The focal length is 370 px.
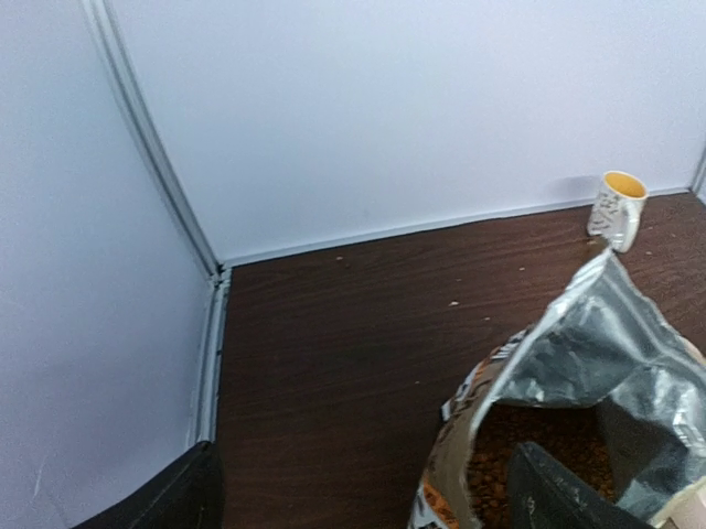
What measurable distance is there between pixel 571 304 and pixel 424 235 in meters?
0.517

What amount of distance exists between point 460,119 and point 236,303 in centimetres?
48.1

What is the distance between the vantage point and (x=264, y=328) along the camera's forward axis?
55.5 cm

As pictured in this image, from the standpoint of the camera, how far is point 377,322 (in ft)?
1.769

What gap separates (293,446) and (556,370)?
1.077 ft

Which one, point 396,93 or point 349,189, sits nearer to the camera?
point 396,93

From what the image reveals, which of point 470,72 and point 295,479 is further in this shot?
point 470,72

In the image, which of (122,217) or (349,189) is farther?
(349,189)

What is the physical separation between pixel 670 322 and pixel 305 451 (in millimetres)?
584

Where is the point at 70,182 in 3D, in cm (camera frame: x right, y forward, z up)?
(-32.4, 31.6, 10.4)

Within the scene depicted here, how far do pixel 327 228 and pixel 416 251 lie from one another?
17.0 cm

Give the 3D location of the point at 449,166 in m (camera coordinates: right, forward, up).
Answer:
(0.152, 0.617, 0.189)

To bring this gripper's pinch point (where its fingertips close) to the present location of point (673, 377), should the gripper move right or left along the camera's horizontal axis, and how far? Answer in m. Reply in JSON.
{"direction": "right", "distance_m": 0.153}

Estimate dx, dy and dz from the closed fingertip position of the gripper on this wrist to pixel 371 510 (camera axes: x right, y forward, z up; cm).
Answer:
(0.9, 26.3, -20.8)

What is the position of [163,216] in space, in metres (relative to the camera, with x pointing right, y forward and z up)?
(-0.320, 0.536, 0.095)

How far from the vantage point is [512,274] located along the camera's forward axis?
569 millimetres

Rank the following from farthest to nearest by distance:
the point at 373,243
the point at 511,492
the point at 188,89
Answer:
1. the point at 373,243
2. the point at 188,89
3. the point at 511,492

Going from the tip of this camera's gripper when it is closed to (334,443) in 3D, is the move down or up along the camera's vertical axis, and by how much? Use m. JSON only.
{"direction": "down", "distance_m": 0.151}

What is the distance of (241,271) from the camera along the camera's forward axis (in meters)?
0.651

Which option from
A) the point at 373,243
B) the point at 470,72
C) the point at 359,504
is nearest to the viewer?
the point at 359,504

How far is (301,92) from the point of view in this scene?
498 millimetres

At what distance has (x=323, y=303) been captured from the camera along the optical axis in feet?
1.891

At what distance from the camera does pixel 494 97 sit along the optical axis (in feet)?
1.751

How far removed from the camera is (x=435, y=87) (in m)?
0.517

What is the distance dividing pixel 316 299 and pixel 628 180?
0.593 meters

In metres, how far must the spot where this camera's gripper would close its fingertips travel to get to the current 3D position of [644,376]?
0.160

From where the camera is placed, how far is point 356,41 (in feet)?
1.492
